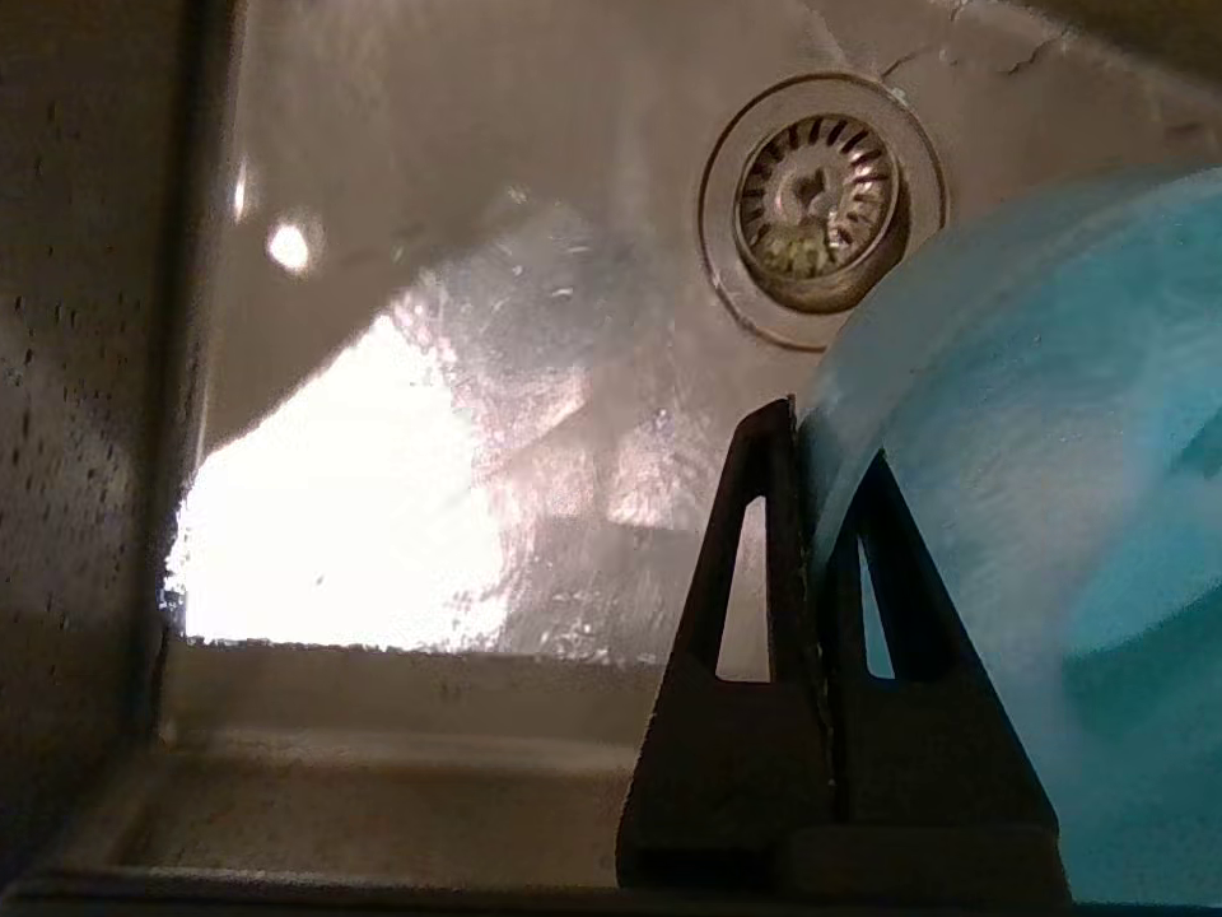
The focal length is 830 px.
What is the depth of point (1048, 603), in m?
0.164
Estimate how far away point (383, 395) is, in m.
0.309
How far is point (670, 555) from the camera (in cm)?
36.5
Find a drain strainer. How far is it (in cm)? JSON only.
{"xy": [820, 199], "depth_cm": 34.6}
